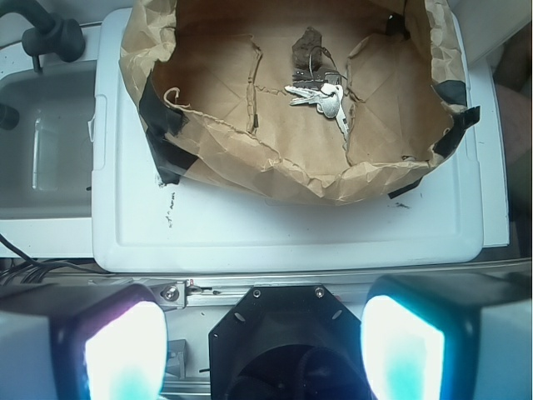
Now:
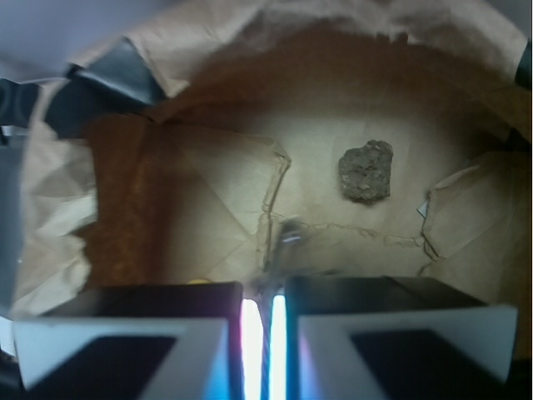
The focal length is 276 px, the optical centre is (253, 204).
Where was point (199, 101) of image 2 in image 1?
[202, 18]
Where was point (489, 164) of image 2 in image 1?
[377, 43]
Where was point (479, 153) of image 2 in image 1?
[371, 40]
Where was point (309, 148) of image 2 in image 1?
[273, 45]
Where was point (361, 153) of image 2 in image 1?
[303, 36]
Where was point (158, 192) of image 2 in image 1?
[176, 80]
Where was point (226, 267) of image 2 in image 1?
[229, 120]
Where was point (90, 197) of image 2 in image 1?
[173, 14]
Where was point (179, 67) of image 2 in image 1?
out of view
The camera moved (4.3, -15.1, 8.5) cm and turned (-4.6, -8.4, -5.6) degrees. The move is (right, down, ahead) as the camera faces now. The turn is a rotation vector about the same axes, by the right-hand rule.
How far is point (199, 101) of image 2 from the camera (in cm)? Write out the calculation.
Same point in image 1: (202, 18)
Lens distortion: too large to triangulate
Depth by eye ≈ 18.1 cm
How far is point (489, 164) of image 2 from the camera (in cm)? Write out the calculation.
Same point in image 1: (377, 43)
Lens distortion: too large to triangulate
Depth by eye ≈ 15.7 cm
